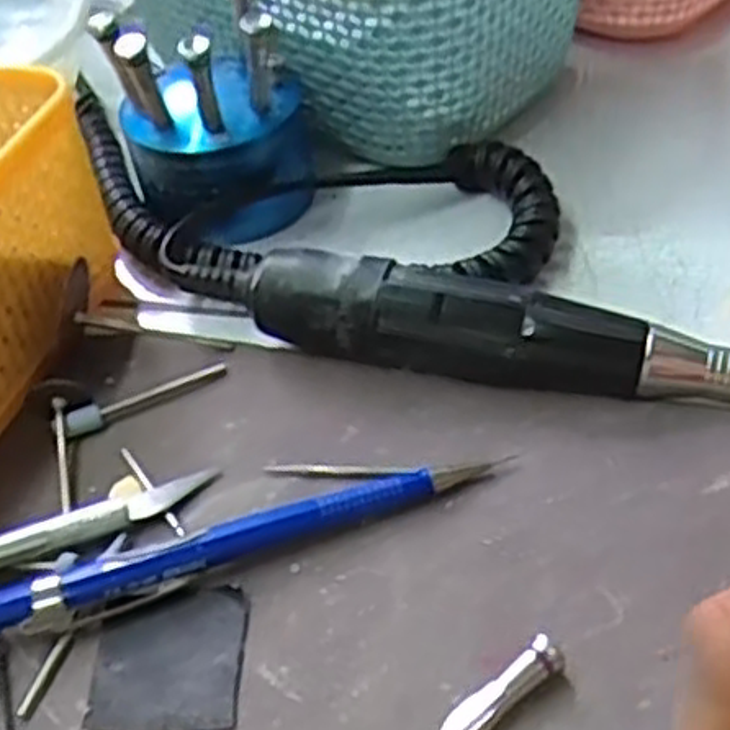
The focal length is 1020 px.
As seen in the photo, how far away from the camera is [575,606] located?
8.92 inches

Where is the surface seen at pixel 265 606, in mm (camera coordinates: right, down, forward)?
(-23, 55, 232)

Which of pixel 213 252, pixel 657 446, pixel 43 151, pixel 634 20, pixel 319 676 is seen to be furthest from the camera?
pixel 634 20

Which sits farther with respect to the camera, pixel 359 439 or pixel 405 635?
pixel 359 439

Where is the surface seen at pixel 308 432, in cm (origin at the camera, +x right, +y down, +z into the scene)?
(-1.5, 1.8, 27.1)

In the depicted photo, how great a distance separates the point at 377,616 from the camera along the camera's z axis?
228 mm

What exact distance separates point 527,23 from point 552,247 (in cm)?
8.5

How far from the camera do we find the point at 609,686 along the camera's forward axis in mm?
212

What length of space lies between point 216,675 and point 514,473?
0.09 meters

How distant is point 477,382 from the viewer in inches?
10.85

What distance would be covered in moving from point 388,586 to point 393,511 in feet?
0.07

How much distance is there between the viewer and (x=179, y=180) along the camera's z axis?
32.5cm

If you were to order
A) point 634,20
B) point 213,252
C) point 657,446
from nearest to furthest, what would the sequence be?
1. point 657,446
2. point 213,252
3. point 634,20

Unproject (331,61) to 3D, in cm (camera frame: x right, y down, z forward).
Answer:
(-1.1, -9.8, 33.7)

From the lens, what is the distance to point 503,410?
27.0cm

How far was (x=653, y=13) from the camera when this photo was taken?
1.309ft

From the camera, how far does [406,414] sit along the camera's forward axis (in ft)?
0.89

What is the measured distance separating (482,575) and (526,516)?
2.0cm

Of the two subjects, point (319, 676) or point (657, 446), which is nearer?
point (319, 676)

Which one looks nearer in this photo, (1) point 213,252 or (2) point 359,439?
(2) point 359,439

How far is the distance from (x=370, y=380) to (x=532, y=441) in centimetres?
4.9

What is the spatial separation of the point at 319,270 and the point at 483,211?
85 mm

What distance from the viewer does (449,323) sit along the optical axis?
10.49 inches
